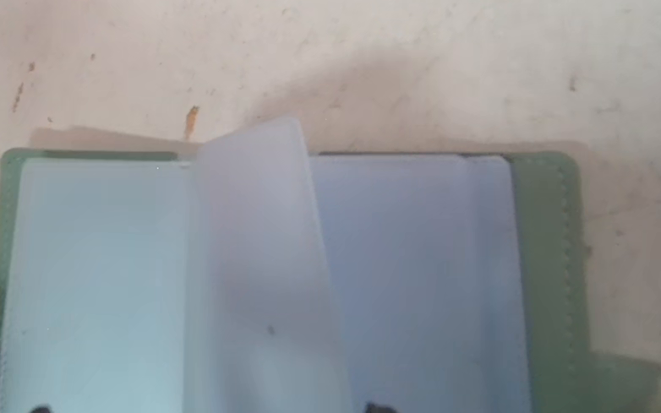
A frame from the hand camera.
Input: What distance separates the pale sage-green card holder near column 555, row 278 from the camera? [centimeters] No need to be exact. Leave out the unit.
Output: 14
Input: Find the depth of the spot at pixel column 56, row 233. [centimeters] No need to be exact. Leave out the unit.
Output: 14
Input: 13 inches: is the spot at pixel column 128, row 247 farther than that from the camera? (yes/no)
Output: No.
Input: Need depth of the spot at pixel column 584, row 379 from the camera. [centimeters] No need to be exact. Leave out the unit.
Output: 14
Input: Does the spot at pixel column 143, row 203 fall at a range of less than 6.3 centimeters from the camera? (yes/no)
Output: No.
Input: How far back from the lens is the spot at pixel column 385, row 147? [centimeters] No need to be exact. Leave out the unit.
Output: 15
